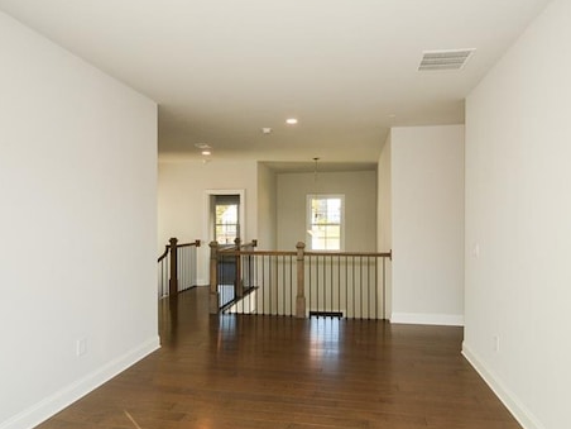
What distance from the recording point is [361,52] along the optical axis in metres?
2.93

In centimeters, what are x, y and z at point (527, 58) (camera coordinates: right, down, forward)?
(154, -98, 258)

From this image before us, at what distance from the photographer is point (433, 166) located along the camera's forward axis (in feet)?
16.9

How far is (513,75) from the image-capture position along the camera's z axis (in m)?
2.81

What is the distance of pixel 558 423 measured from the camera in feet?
6.88

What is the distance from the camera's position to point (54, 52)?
287 cm

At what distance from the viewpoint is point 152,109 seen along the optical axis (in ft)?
13.7

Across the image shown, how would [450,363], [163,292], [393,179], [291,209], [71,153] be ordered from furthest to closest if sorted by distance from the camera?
[291,209] → [163,292] → [393,179] → [450,363] → [71,153]

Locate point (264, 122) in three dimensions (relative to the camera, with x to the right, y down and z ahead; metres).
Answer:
(-0.25, -1.11, 4.98)

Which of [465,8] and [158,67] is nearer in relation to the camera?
[465,8]

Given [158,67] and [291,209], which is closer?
[158,67]

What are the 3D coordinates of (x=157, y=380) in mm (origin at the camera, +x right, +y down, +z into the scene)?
(-1083, 1404, 3372)

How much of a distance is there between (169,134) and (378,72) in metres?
3.41

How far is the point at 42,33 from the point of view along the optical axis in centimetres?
273

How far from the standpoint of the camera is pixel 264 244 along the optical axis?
8.95 meters

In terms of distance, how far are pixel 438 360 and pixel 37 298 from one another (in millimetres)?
3455

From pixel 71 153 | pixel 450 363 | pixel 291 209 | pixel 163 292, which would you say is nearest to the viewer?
pixel 71 153

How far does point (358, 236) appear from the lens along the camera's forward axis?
10.1 m

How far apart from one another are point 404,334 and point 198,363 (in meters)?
2.43

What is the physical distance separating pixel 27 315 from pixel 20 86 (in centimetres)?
144

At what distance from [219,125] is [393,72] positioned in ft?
8.39

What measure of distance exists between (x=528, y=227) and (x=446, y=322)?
298cm
